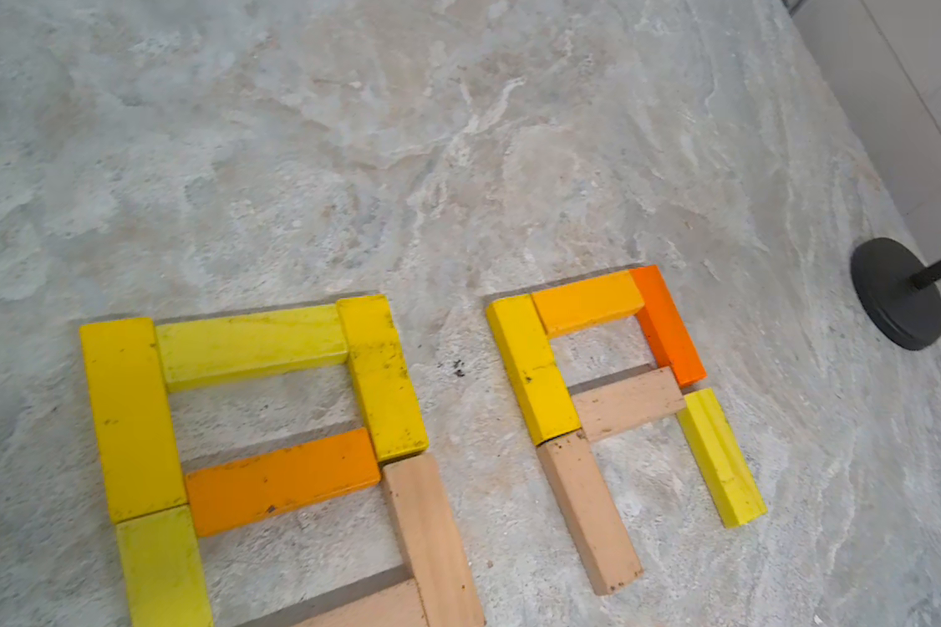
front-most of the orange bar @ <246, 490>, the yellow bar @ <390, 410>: The orange bar.
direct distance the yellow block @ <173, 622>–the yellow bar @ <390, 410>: 130 mm.
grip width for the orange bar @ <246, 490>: 28 mm.
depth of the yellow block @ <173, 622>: 234 mm.
